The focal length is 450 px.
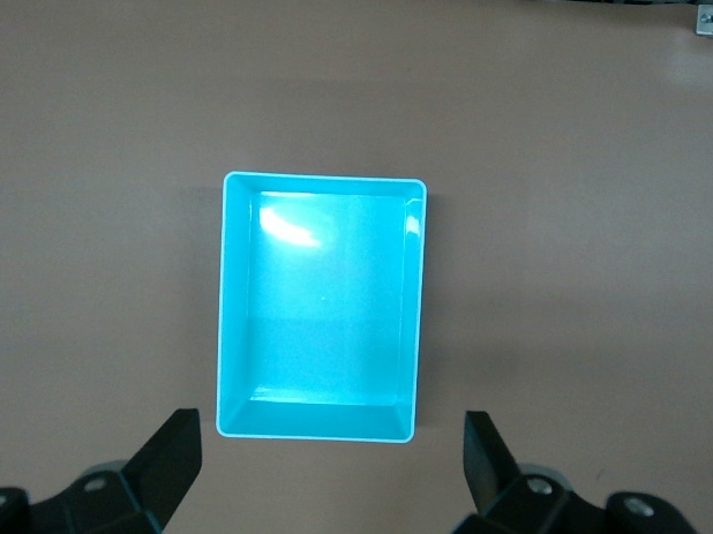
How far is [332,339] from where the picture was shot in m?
0.64

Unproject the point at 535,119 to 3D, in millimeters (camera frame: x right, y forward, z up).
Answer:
(256, 633, 211)

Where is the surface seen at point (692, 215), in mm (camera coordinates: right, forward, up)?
(491, 642, 76)

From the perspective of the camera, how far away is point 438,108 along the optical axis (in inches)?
24.84

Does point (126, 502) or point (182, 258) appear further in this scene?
point (182, 258)

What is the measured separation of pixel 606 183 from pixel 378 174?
0.33 metres

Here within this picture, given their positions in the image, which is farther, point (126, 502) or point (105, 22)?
point (105, 22)

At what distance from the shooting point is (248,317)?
0.64 m

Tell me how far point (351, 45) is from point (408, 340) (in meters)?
0.42

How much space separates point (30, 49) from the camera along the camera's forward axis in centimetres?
61.9

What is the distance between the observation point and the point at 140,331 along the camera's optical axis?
0.64m

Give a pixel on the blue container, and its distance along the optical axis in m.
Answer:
[232,308], 0.572 m

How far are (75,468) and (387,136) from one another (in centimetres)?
65.5

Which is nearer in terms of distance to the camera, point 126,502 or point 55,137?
point 126,502

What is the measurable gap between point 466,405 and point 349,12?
58.6 cm

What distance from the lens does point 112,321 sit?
63.6cm

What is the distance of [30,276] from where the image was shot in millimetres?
631

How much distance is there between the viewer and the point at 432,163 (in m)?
0.63
